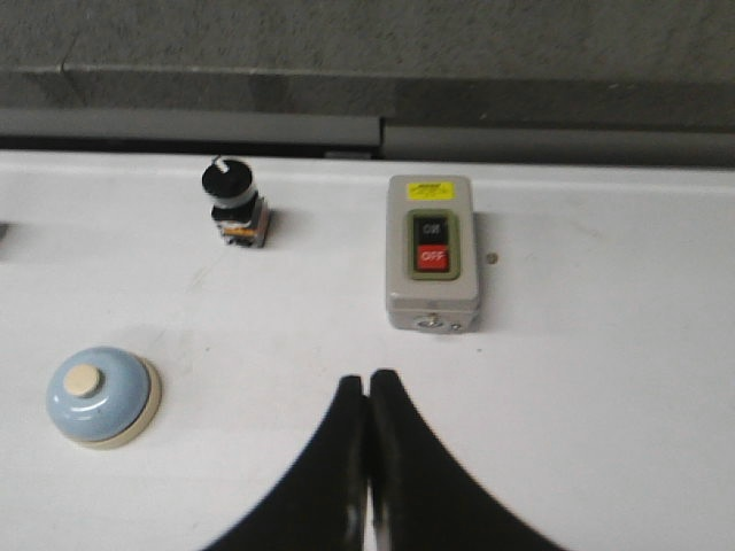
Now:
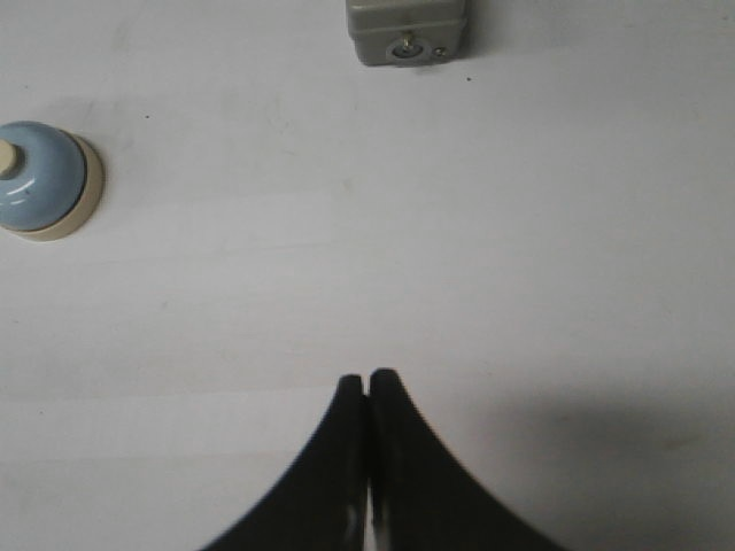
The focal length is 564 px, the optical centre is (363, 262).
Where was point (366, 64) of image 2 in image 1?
[395, 327]
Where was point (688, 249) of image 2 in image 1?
[664, 529]
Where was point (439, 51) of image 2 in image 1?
[456, 326]
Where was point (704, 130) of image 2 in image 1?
[673, 420]
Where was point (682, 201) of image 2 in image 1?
[658, 483]
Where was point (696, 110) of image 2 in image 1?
[665, 402]
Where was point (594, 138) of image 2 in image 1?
[581, 415]
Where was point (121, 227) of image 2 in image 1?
[167, 446]
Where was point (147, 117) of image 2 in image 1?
[207, 349]
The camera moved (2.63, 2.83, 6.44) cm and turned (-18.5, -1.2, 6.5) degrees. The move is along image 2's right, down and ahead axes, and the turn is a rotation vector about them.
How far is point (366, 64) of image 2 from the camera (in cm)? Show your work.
Same point in image 1: (395, 327)
Lens distortion: small
Corrected for the turn = (395, 327) rotated by (18.5, 1.2, -6.5) degrees = (404, 138)
Shift in y = 138 - 64 = 74 px
Pixels from centre = 138 - 262 = -124 px
Depth = (focal length * move down - pixels from centre * move ahead) / shift = (564 * 2.83 - (-124) * 6.44) / 74 = (1596.12 - (-798.56)) / 74 = 2394.68 / 74 = 32.4 cm
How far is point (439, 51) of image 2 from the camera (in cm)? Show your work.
Same point in image 1: (456, 326)
Lens distortion: small
Corrected for the turn = (456, 326) rotated by (18.5, 1.2, -6.5) degrees = (466, 130)
Shift in y = 130 - 51 = 79 px
Pixels from centre = 130 - 262 = -132 px
Depth = (focal length * move down - pixels from centre * move ahead) / shift = (564 * 2.83 - (-132) * 6.44) / 79 = (1596.12 - (-850.08)) / 79 = 2446.2 / 79 = 31.0 cm
